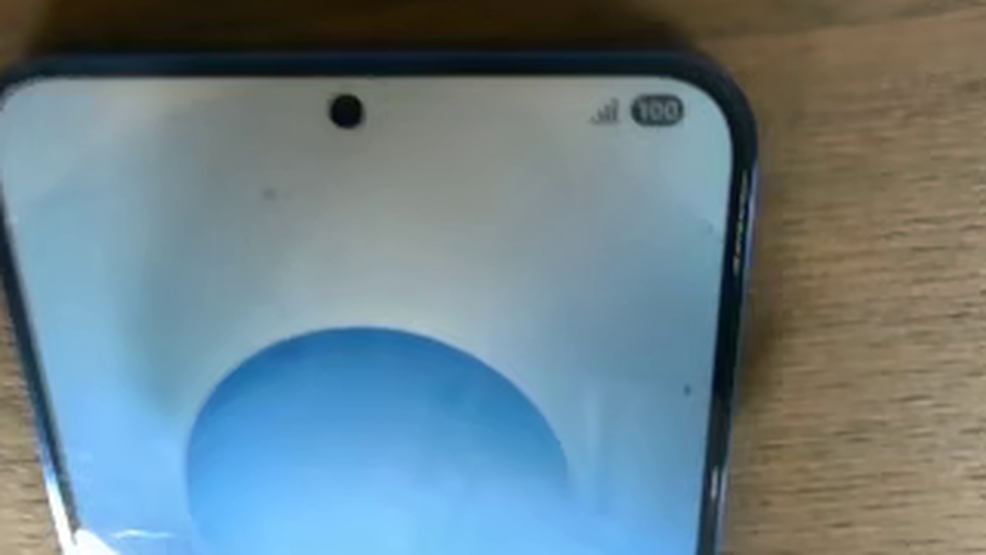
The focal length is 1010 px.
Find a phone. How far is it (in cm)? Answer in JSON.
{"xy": [374, 263], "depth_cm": 9.8}
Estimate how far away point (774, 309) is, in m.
0.11
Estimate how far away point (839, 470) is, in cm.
11.5
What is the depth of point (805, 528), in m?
0.12
